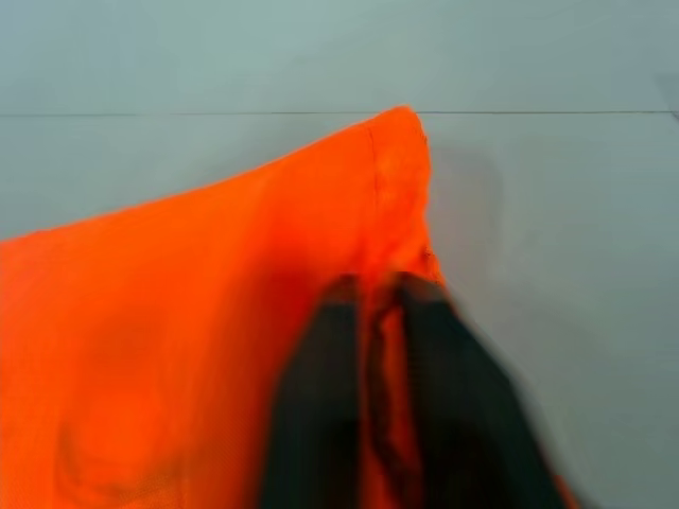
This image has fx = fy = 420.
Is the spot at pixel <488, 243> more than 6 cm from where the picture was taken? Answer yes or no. yes
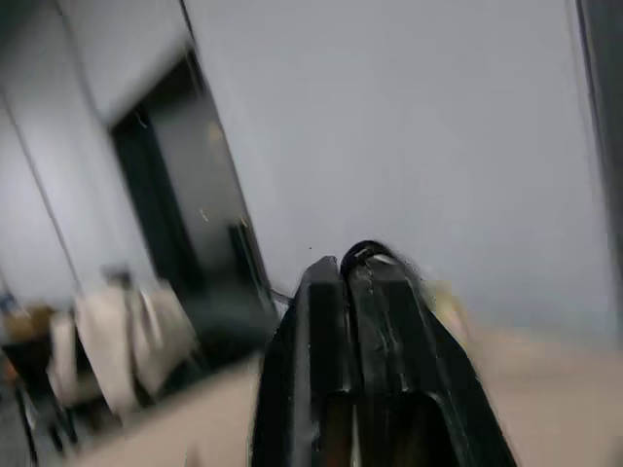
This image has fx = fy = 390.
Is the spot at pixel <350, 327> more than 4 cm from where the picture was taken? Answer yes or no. yes
